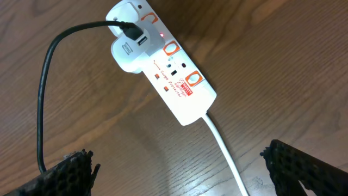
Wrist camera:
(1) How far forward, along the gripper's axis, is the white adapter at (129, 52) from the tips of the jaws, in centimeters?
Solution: Roughly 15.6 cm
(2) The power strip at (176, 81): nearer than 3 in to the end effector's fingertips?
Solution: Nope
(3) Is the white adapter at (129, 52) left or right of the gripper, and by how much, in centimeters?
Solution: Left 5.5 cm
